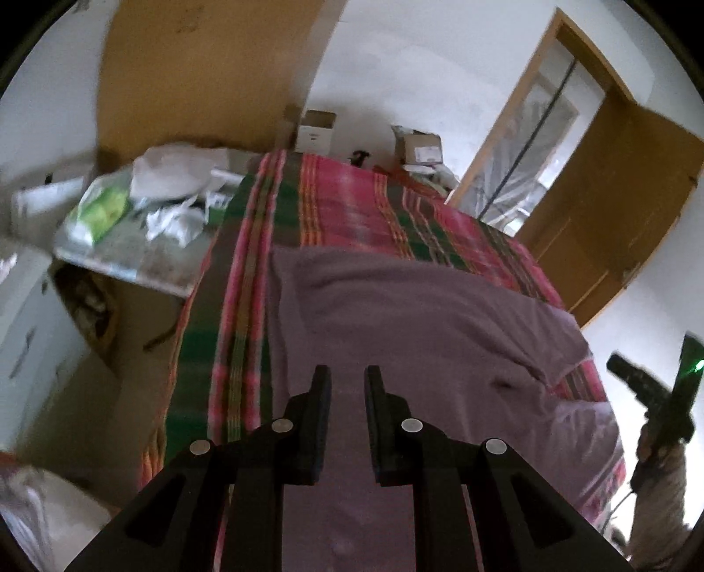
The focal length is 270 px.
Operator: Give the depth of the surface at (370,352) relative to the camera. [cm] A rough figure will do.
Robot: 23cm
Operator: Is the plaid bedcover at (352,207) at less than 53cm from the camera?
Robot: yep
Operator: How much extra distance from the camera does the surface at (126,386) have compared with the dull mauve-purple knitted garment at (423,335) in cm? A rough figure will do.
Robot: 42cm
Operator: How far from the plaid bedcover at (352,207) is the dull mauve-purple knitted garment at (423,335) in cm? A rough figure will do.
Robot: 25cm
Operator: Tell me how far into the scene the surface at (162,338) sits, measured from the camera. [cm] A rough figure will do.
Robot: 85cm
